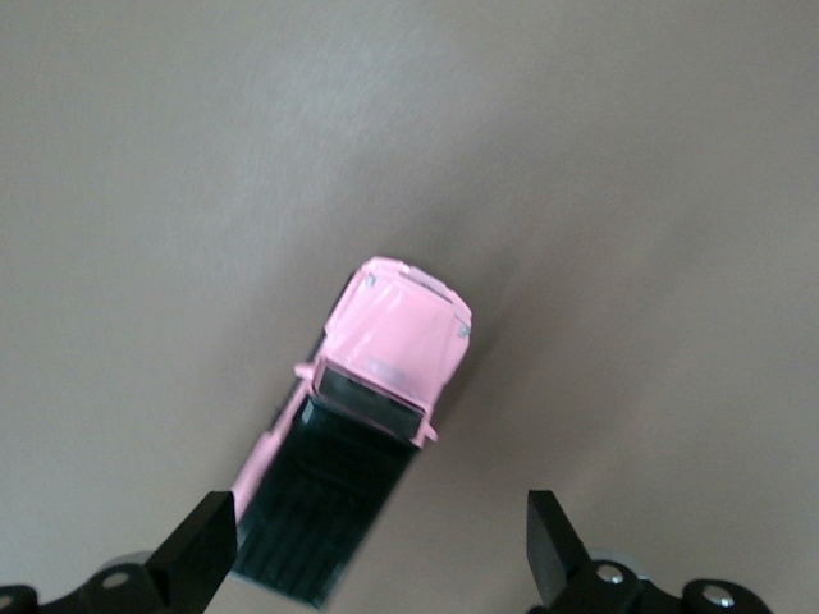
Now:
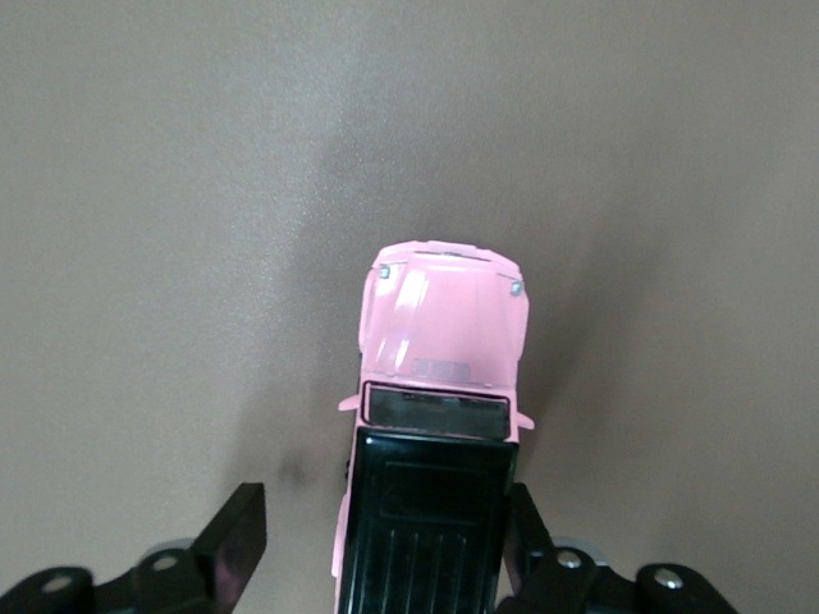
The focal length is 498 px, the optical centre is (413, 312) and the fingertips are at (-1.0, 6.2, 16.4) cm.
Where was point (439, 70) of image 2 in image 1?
[452, 121]
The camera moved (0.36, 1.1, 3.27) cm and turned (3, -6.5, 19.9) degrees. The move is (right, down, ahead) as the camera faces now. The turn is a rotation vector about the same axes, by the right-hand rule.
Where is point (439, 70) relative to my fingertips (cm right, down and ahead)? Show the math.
Same point in image 1: (452, 121)
Lens distortion: small
Corrected for the turn = (452, 121) rotated by (-3, 6.5, -19.9) degrees = (444, 137)
Parallax in y = 137 - 70 = 67 px
Pixels from centre = 137 - 312 = -175 px
Depth = (focal length * move down - pixels from centre * move ahead) / parallax = (498 * 1.1 - (-175) * 3.27) / 67 = (547.8 - (-572.25)) / 67 = 1120.05 / 67 = 16.7 cm
Right of the camera = (x - centre x) * depth / focal length = (439 - 413) * 16.7 / 498 = 0.9 cm
Down from the camera = (y - centre y) * depth / focal length = (70 - 312) * 16.7 / 498 = -8.1 cm
Offset = (right, down, depth) - fingertips = (0.9, -8.1, 16.7) - (-1.0, 6.2, 16.4) = (1.9, -14.3, 0.3) cm
Between the fingers? no
